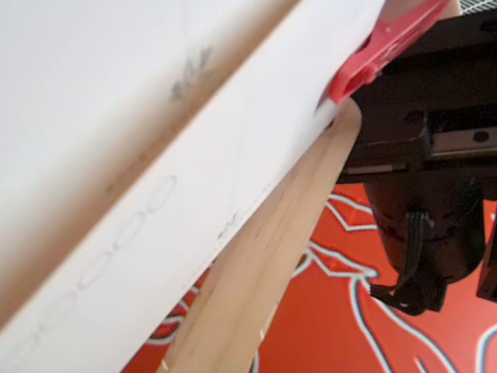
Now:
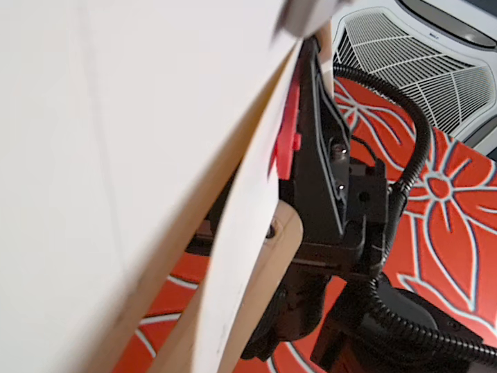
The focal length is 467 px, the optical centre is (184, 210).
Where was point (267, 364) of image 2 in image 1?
[358, 322]
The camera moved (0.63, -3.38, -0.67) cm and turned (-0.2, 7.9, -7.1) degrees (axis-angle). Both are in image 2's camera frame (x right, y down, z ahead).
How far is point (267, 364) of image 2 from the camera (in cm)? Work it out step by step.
Match in image 1: (358, 322)
Lens distortion: small, but non-square pixels can throw off triangulation
Depth ≈ 52.1 cm
